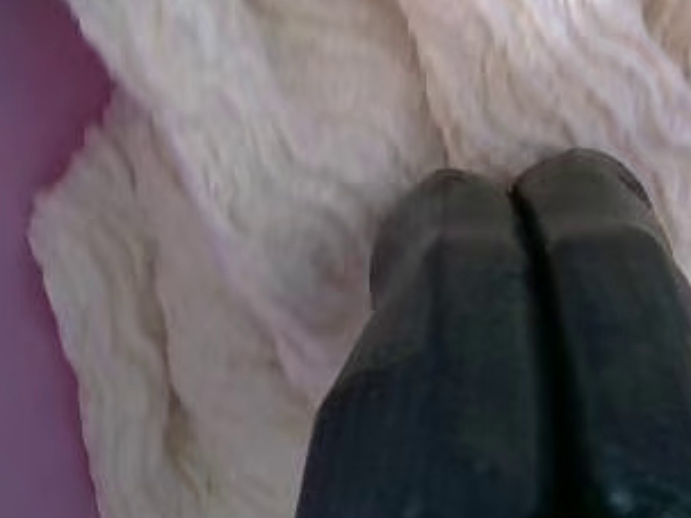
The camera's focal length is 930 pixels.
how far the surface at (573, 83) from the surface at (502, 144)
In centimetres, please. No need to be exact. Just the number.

1

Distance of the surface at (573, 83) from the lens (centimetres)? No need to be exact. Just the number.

9

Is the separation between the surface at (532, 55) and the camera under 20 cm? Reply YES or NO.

YES

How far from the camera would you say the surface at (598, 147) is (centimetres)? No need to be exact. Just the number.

10

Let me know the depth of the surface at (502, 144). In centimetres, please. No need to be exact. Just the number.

10

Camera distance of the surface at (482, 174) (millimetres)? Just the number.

96

